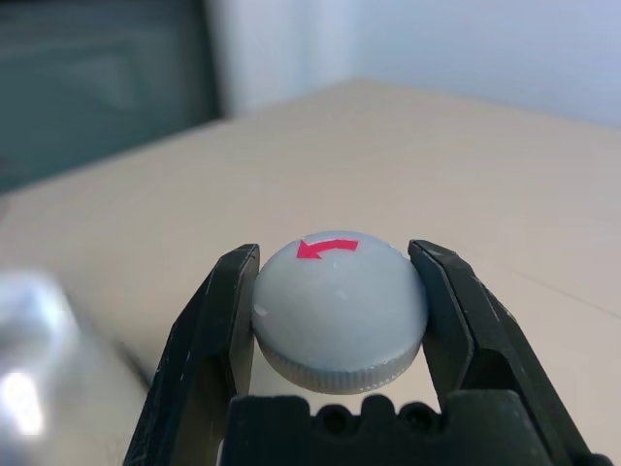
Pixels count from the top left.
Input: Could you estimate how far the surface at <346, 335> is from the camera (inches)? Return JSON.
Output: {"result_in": 3.9}
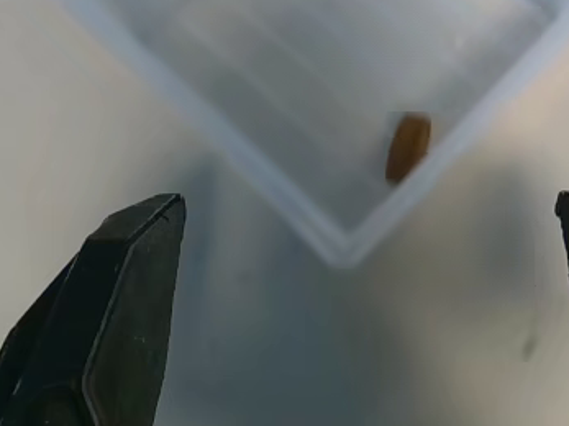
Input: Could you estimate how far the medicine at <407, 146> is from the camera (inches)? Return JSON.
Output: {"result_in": 6.5}
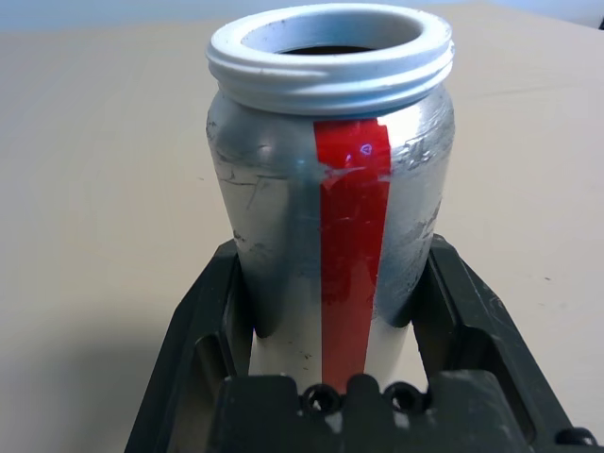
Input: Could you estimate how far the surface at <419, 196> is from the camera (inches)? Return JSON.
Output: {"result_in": 2.7}
